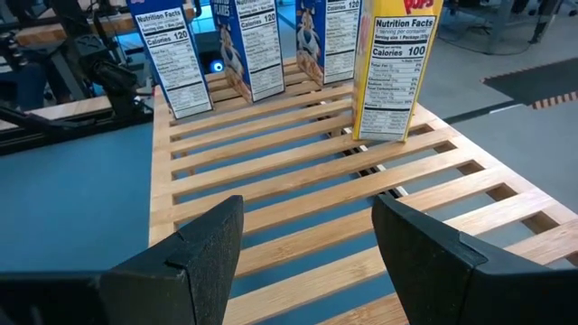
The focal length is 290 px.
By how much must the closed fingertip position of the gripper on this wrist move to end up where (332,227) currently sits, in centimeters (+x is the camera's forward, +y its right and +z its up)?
(6.9, 1.8, -2.1)

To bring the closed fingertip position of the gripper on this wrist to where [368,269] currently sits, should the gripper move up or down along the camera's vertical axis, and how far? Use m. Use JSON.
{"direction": "down", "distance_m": 0.039}

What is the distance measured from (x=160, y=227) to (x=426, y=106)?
7.111 feet

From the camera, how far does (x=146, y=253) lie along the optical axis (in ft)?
0.209

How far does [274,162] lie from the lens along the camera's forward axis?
0.230m

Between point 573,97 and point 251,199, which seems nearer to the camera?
point 251,199

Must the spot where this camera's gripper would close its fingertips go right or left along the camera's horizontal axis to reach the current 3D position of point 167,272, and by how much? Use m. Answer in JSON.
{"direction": "left", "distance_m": 0.033}

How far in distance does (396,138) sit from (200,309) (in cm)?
20.3

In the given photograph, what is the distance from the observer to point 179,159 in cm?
24.7

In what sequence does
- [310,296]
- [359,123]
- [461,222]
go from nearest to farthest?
[310,296], [461,222], [359,123]

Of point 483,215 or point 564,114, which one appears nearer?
point 483,215

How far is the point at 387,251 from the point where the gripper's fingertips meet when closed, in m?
0.029

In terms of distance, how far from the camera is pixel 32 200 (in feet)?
1.532

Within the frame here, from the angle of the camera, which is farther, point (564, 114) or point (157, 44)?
point (564, 114)

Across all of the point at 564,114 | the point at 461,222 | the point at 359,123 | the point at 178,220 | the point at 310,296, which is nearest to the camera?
the point at 310,296

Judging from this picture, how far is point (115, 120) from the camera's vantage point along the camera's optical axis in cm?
60.5

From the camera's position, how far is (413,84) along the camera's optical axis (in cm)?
19.9

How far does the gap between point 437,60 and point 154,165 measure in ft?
9.702

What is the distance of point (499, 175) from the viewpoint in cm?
19.5

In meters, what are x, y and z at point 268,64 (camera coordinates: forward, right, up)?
(0.285, -0.017, 0.094)

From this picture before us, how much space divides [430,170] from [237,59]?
0.200 metres

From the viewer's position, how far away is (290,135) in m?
0.254

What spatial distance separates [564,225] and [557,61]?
3122mm

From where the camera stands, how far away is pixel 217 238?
0.074 metres

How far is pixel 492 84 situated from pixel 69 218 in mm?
2618

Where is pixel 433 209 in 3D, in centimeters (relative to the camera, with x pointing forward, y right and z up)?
(18.3, 9.2, -3.0)

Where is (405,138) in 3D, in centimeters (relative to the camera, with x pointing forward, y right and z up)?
(23.0, 9.3, 1.8)
